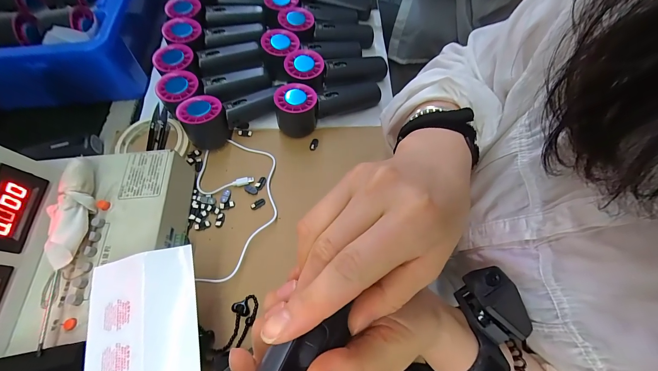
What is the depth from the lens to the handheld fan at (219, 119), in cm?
41.1
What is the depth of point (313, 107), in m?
0.39
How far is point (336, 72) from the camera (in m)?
0.42
